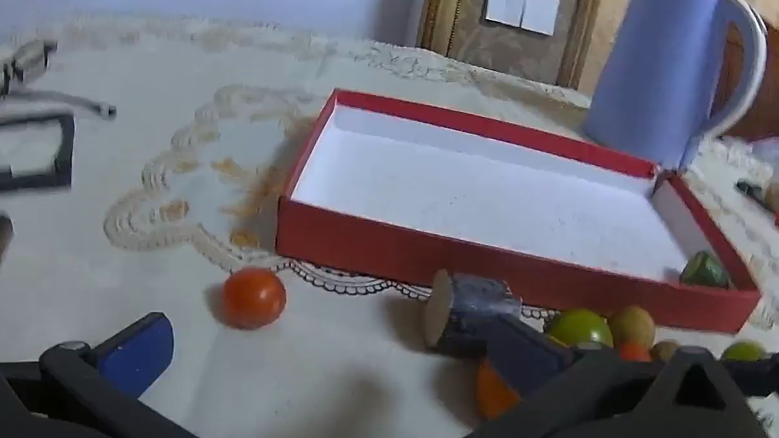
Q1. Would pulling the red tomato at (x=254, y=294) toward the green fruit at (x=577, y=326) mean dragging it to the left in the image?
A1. no

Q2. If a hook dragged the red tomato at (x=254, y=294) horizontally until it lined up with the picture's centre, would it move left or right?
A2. right

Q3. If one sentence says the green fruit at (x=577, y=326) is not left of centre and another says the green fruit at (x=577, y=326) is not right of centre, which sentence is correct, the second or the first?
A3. the first

